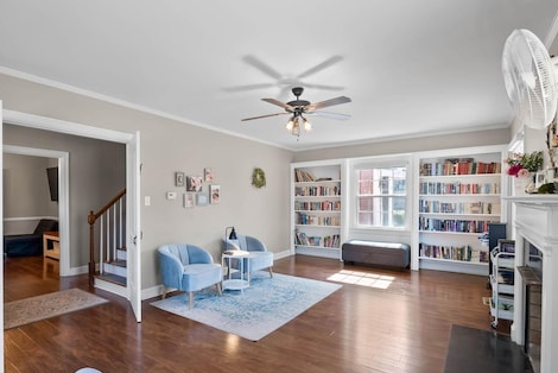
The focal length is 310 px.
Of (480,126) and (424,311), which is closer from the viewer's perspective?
(424,311)

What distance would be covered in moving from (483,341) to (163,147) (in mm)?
4270

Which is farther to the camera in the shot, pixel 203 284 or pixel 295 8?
pixel 203 284

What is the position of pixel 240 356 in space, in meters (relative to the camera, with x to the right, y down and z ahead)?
(-0.35, 1.48, 2.61)

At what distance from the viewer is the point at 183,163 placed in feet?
15.2

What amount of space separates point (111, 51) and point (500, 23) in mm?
2959

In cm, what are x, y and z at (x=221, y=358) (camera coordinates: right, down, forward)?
(-51, 148, 257)

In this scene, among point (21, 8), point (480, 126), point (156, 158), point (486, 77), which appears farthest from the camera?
point (480, 126)

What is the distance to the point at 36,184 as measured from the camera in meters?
7.15

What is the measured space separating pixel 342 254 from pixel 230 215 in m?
2.47

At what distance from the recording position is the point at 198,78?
10.4 ft

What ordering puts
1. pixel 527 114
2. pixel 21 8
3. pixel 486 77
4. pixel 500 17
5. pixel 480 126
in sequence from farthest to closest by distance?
pixel 480 126, pixel 486 77, pixel 500 17, pixel 21 8, pixel 527 114

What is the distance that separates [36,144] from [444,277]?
23.4 feet

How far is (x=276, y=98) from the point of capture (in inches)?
152

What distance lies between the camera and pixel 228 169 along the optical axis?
555cm

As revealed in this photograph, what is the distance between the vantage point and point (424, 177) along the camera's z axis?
6319 mm

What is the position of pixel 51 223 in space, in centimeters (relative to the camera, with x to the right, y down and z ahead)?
(-544, 89, 674)

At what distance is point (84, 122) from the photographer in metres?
3.35

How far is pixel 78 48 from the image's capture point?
2439 millimetres

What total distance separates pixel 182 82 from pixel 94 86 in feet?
3.27

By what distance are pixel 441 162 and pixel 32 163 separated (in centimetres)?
921

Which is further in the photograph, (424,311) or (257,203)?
(257,203)

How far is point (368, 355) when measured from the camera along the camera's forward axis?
9.13 feet
